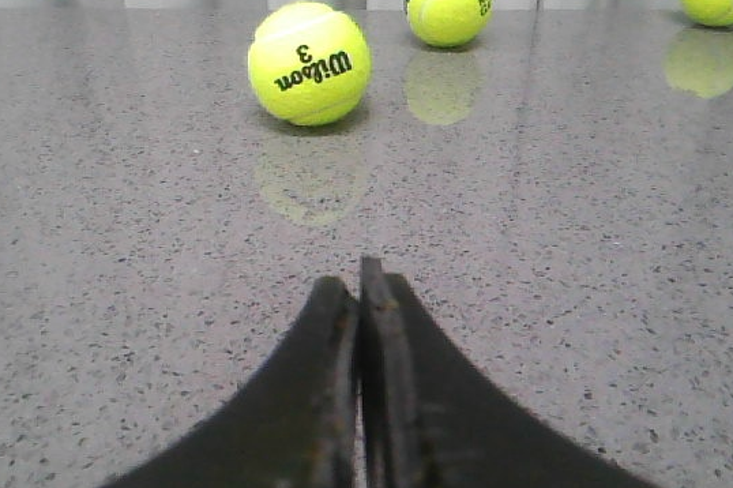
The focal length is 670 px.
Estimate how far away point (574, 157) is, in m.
0.36
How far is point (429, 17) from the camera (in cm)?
50.7
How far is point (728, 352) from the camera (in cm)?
22.1
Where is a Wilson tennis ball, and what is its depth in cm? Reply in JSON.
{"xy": [308, 57], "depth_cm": 35.9}
